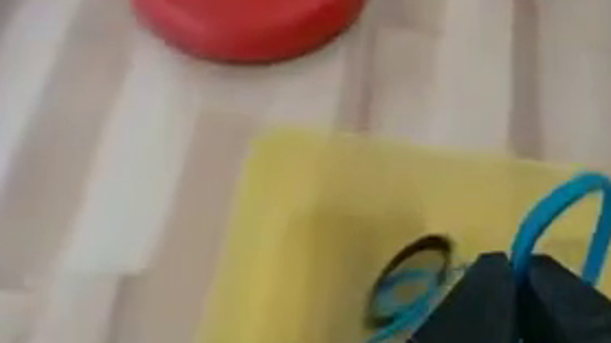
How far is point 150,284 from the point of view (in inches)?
14.50

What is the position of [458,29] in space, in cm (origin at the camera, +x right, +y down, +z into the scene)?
(9.6, -8.9, 43.6)

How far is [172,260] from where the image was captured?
1.224 feet

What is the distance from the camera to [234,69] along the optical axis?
16.84 inches

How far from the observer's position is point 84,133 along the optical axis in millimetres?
412

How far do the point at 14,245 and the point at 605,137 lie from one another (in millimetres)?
318

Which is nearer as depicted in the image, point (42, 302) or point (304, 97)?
point (42, 302)

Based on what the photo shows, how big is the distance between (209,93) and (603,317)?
0.360 metres

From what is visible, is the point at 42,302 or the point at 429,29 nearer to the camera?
the point at 42,302

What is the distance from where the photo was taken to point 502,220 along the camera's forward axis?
0.361 metres

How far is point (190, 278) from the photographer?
368 mm

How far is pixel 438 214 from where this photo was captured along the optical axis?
1.209 ft

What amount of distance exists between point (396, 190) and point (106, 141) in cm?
16.0

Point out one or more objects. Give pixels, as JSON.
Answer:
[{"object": "blue band", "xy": [568, 225]}]

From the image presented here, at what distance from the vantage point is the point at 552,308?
8.0cm

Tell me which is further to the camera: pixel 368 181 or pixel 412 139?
pixel 412 139

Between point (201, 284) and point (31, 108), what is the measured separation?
0.142 meters

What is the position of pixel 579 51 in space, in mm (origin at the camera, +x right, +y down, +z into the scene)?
(171, -76, 423)
